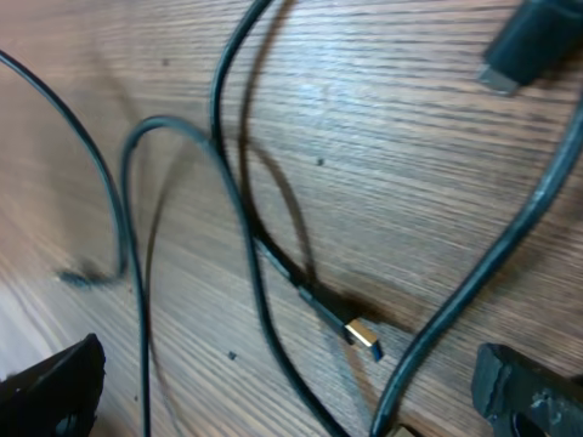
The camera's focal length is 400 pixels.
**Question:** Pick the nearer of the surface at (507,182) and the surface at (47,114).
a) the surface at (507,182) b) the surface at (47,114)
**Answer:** a

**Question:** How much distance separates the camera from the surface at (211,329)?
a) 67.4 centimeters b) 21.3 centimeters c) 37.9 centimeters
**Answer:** b

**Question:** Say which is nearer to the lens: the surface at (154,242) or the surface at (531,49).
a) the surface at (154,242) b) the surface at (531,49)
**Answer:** b

